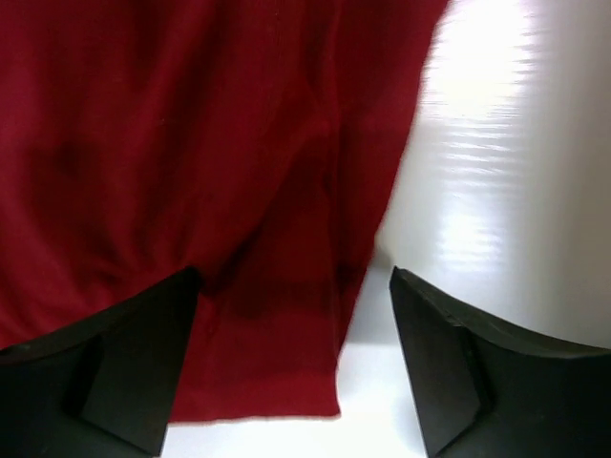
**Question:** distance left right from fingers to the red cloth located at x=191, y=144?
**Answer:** 3.2 cm to the left

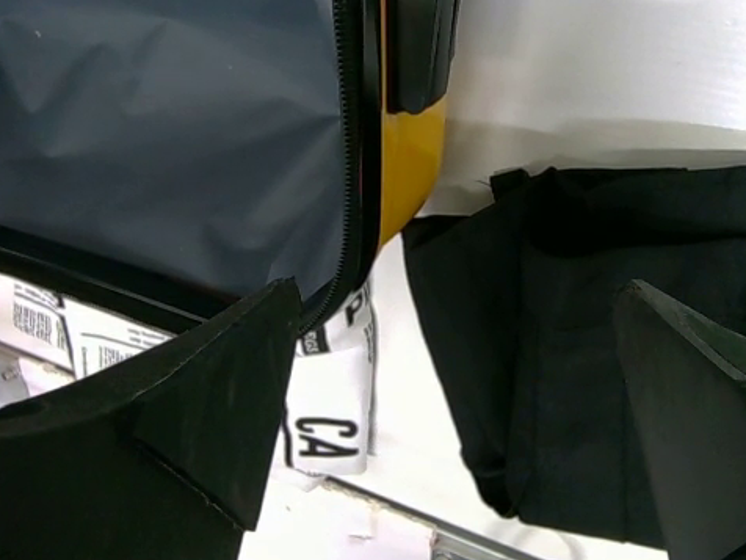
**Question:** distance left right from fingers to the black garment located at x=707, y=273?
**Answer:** 10.2 cm to the right

